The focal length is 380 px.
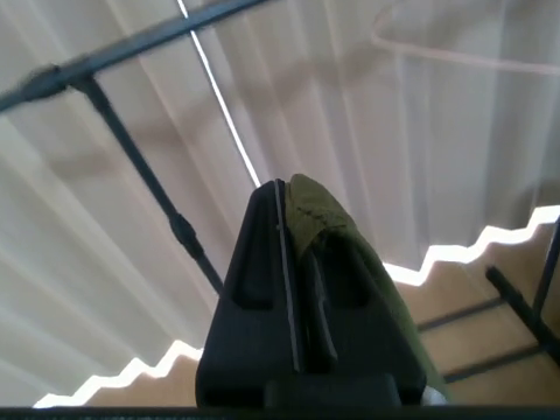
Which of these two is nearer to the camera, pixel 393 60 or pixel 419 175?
pixel 393 60

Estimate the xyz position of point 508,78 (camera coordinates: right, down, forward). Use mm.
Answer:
(513, -297, 886)

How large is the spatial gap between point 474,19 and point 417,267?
75.1cm

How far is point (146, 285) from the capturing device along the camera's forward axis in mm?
1055

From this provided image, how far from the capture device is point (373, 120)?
0.875 metres

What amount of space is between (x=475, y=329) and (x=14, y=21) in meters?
1.331

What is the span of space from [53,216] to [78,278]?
0.213 metres

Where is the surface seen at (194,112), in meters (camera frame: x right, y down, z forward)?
(-0.176, -0.199, 0.767)

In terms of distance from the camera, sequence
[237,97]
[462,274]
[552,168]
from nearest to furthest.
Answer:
[237,97] < [552,168] < [462,274]

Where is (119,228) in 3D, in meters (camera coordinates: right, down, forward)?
(-0.392, 0.044, 0.904)

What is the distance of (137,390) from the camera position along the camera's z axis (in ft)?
4.297

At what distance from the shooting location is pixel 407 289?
1295mm

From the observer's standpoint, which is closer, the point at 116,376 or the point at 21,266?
the point at 21,266

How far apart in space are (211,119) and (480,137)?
667 mm

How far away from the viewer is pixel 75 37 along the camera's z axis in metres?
0.621

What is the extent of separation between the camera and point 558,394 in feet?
3.268

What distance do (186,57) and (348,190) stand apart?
51.1cm

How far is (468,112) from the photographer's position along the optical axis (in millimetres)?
921

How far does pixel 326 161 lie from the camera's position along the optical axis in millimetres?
919

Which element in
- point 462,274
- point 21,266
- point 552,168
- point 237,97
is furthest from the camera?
point 462,274

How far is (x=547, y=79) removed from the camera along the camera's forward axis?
2.983ft

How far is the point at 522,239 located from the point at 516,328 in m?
0.312

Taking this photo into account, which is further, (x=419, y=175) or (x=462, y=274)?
(x=462, y=274)
